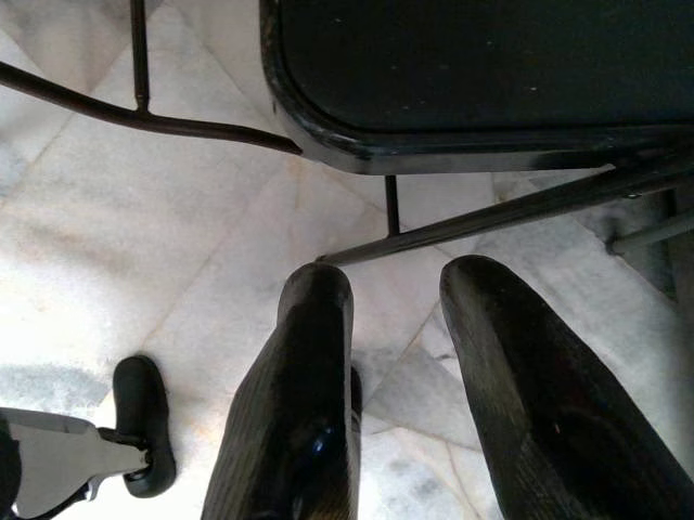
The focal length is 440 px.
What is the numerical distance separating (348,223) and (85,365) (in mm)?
442

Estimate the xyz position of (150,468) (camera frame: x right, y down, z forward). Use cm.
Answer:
(-26.3, 28.2, 58.5)

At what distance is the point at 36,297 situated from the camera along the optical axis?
65.9 centimetres

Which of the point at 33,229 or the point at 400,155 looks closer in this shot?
the point at 400,155

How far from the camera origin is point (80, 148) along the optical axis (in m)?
0.68

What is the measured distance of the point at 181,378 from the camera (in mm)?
639

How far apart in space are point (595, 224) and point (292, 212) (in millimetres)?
460

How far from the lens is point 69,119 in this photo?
686 mm

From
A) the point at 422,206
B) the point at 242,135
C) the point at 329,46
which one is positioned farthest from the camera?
the point at 422,206

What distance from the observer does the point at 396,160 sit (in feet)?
0.81

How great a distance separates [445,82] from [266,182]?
0.46 meters

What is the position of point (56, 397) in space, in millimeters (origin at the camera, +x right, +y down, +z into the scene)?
(-426, 205, 643)

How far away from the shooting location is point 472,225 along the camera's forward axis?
0.39m

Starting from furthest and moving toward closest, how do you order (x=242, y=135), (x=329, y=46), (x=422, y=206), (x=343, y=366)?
(x=422, y=206), (x=242, y=135), (x=329, y=46), (x=343, y=366)

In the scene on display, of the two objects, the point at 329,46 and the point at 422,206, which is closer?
the point at 329,46

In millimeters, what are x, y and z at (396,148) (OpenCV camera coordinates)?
(27, -59, 238)

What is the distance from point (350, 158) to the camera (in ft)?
0.80

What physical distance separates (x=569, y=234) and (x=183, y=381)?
615 millimetres

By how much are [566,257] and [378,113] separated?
1.749ft

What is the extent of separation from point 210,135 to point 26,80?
0.20 m

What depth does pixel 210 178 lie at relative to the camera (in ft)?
2.19

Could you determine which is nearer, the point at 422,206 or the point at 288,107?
the point at 288,107

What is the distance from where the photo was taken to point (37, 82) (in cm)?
44.8
